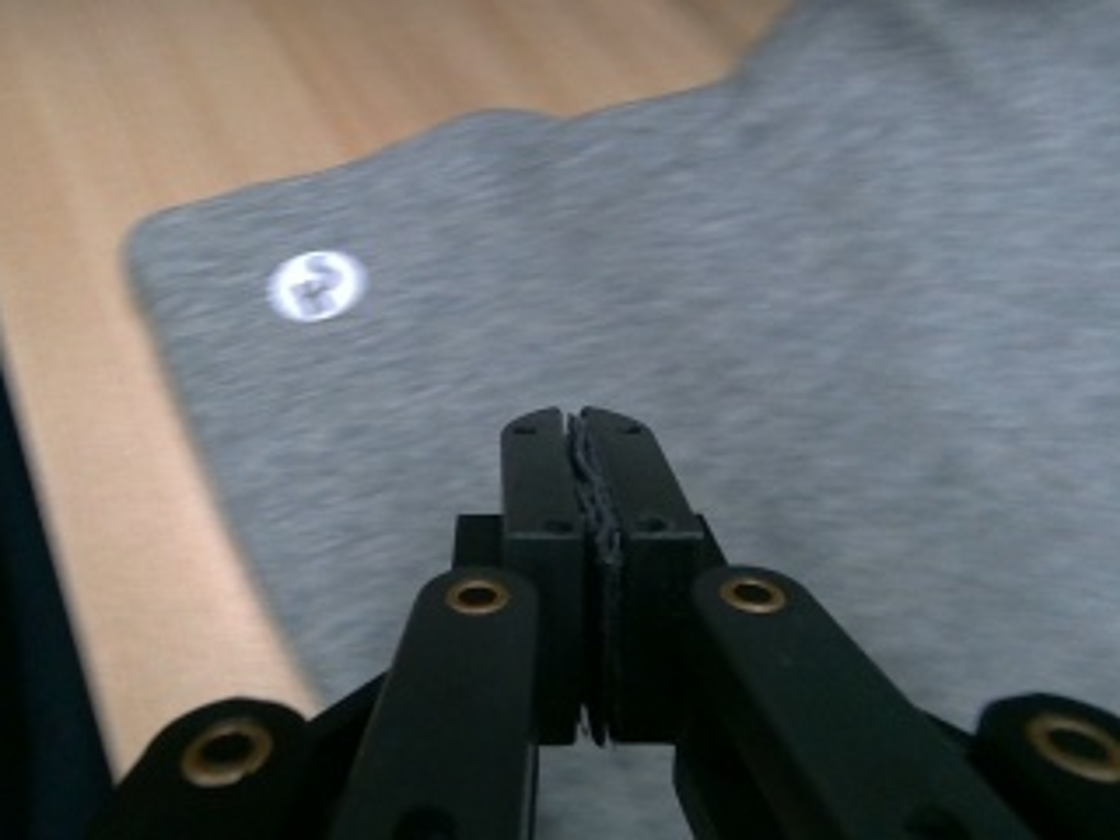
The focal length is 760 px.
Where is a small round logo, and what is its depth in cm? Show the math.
Position in the image: (313, 285)
Edge pixels: (267, 285), (365, 285)
Size in the image = 365 - 267 = 98 px
Real size ≈ 2.0 cm
Distance = focal length * real size / size in the image = 760 * 2.0 / 98 = 15.5 cm
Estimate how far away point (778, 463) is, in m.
0.13
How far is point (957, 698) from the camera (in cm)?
11.2
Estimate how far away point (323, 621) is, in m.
0.12
